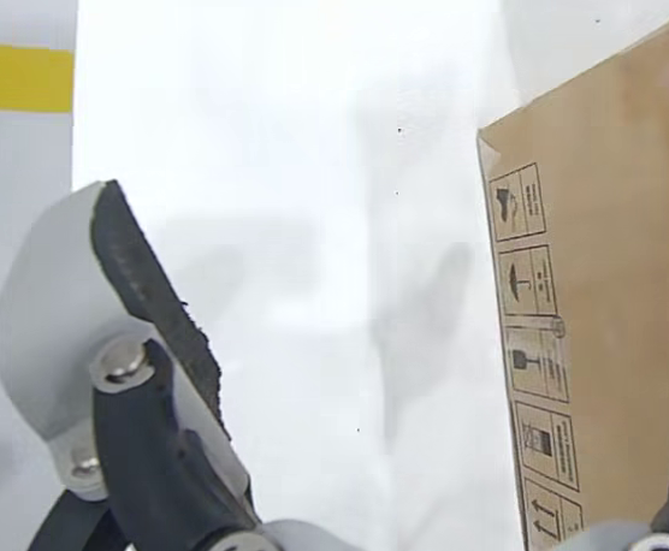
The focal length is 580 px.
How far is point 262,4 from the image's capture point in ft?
0.92

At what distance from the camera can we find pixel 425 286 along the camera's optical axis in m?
0.29

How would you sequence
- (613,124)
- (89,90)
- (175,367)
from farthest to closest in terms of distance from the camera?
1. (89,90)
2. (613,124)
3. (175,367)

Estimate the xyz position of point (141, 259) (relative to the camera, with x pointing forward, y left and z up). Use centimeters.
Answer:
(10.3, 3.1, 0.3)

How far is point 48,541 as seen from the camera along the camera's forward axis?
9.1 cm

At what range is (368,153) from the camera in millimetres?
288

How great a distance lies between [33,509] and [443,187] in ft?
2.66

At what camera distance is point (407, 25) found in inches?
11.74

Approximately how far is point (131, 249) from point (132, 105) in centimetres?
18.3

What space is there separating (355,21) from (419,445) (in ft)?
0.71

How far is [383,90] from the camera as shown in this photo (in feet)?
0.96

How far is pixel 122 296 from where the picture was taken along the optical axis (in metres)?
0.09

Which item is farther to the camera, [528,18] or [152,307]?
[528,18]

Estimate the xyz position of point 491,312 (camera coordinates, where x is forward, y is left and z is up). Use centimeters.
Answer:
(30.1, -8.2, -2.0)

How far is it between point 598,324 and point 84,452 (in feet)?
0.63

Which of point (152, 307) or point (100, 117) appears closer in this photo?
point (152, 307)

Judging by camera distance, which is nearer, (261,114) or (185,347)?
(185,347)

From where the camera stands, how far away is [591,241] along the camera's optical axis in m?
0.22

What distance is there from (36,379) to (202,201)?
18.2 cm

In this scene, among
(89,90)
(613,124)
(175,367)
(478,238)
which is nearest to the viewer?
(175,367)

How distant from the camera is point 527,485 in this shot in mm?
290

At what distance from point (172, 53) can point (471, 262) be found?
17.6 centimetres

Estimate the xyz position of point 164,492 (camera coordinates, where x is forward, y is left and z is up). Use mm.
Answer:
(77, 20, -26)
